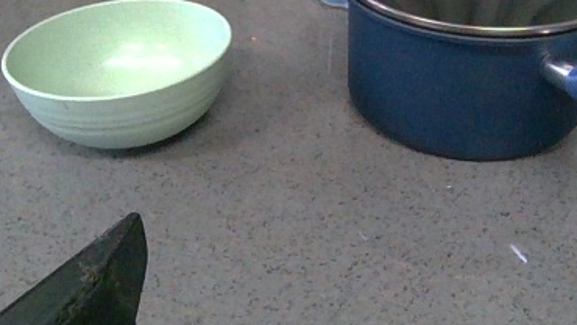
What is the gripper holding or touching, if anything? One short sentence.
The gripper doesn't appear to be holding or touching anything.
How far does the TCP still need to travel forward to reach the level of the green bowl @ (117, 69)? Tell me briefly.
Estimated 30.7 centimetres.
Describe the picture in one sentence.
A pale green bowl and a dark blue pot sit on a speckled grey surface, with a black gripper finger at the lower left.
To grab the dark navy pot @ (482, 44), do I steer left or right? Answer in a sentence.
The answer is right.
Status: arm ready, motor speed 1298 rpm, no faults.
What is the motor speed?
1298 rpm
How much farther forward along the gripper's pointing direction is the dark navy pot @ (482, 44) than the fingertips? Answer in a sentence.
It's 21.4 centimetres.
Should the TCP slide left or right to align with the green bowl @ (117, 69)? Answer in a sentence.
It's left for the green bowl @ (117, 69).
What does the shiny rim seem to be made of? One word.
Metal
